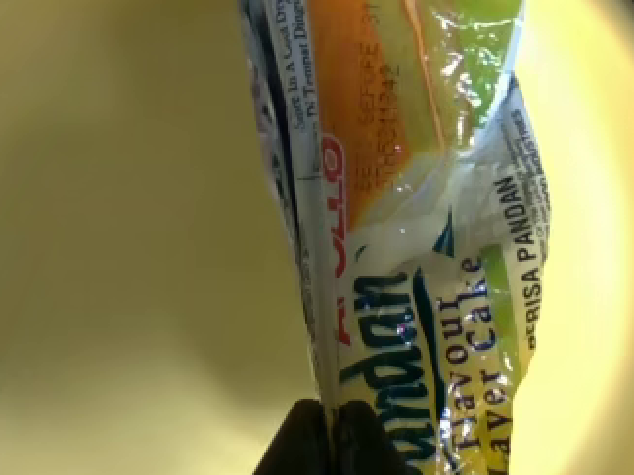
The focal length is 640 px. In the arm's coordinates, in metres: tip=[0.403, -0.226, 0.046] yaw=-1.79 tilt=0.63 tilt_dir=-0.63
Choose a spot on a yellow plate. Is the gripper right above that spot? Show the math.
Yellow plate: pixel (51, 335)
Going straight down, the gripper lands at: (257, 382)
Offset right in the picture ≈ -0.043 m
Offset up in the picture ≈ 0.011 m
Picture right, in the arm's axes = (cos(yaw), sin(yaw)) = (cos(-1.79), sin(-1.79)) = (-0.217, -0.976)
Picture up, in the arm's axes = (-sin(yaw), cos(yaw)) = (0.976, -0.217)
Move = offset right · picture right + offset up · picture up = -0.043 · (-0.217, -0.976) + 0.011 · (0.976, -0.217) = (0.020, 0.040) m
Target = tip + move = (0.403, -0.226) + (0.020, 0.040) = (0.423, -0.186) m
Distance to move = √(0.020² + 0.040²) = 0.045 m
Lined up (within 0.02 m)? 0.045 ≥ 0.02, so no
